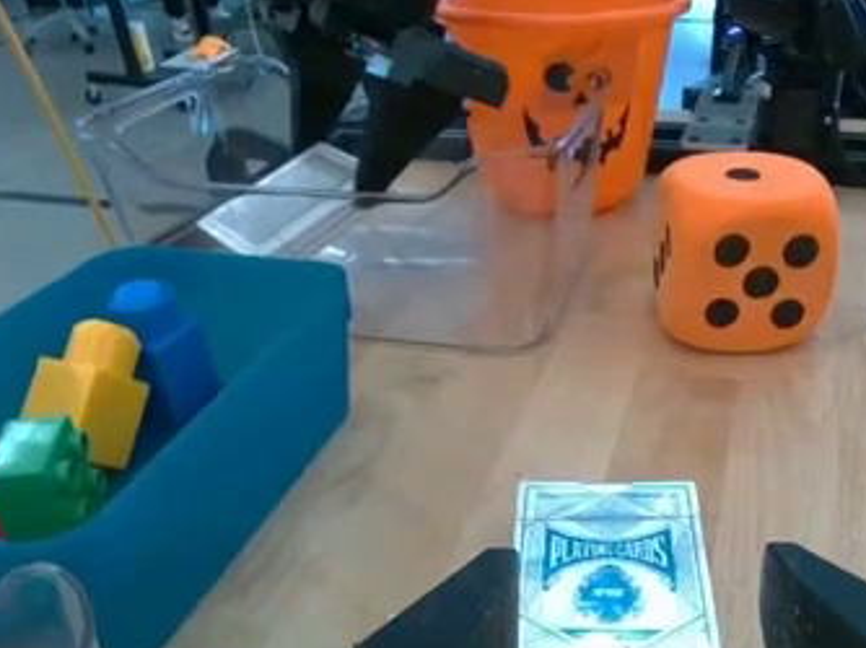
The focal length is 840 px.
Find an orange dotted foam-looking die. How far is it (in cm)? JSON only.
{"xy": [748, 213], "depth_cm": 38.1}
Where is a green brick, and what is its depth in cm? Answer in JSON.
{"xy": [40, 480], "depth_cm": 25.4}
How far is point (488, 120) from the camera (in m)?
0.538
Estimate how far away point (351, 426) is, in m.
0.380
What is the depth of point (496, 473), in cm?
35.1
